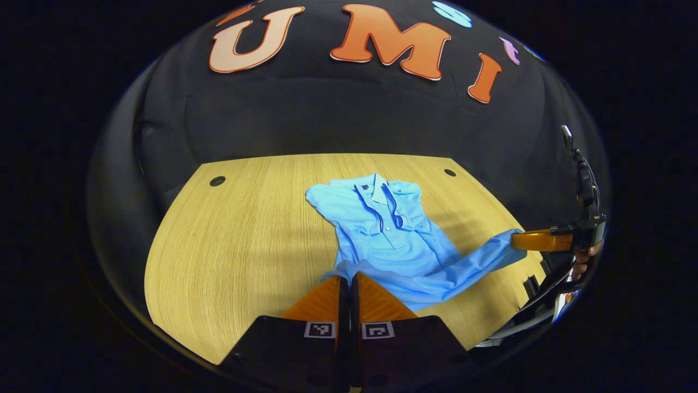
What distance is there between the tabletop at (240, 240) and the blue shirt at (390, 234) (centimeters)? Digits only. 31.2
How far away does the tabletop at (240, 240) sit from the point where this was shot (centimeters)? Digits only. 30.0
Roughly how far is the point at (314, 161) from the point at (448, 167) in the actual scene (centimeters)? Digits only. 57.1
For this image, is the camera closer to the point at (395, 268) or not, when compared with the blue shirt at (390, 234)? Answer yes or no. Yes.
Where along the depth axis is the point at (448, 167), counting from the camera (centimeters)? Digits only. 67.5
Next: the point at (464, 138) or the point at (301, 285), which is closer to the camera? point at (301, 285)
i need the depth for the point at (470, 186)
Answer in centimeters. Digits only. 56.8
